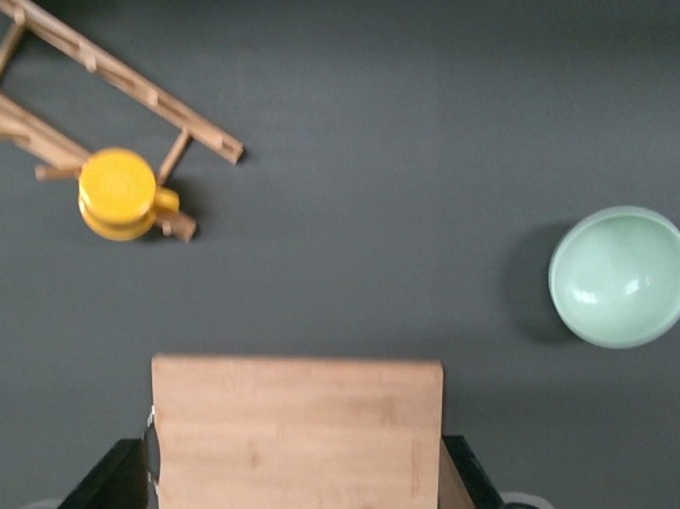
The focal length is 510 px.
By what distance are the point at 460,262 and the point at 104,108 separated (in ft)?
1.412

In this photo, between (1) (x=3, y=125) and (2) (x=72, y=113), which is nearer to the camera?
(1) (x=3, y=125)

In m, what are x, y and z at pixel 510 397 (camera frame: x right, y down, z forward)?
(0.192, 0.162, 0.565)

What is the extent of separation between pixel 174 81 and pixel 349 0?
205 millimetres

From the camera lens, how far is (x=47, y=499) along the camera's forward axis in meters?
0.603

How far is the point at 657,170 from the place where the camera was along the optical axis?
53.9 cm

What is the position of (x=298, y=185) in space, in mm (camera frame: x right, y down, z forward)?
(-46, -76, 557)

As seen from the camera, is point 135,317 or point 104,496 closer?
point 104,496

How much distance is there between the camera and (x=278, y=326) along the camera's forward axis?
22.49 inches

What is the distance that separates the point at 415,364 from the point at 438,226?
15.5 cm

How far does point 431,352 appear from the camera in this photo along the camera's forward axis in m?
0.565

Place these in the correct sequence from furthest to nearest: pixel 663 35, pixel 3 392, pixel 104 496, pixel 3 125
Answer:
pixel 3 392 → pixel 663 35 → pixel 3 125 → pixel 104 496

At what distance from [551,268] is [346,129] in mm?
257

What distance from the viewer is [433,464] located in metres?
0.562

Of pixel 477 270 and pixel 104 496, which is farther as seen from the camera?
pixel 477 270

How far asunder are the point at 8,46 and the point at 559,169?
0.616 meters

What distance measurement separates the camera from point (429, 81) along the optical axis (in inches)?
21.38

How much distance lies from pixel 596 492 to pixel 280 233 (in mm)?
468

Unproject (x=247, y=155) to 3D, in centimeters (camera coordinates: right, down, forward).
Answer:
(-10.2, -10.9, 55.7)

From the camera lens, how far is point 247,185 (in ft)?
1.837

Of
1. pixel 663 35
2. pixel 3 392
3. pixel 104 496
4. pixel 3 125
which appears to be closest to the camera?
pixel 104 496

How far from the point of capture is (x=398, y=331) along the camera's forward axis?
1.855 ft

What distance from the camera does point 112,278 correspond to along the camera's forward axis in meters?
0.576
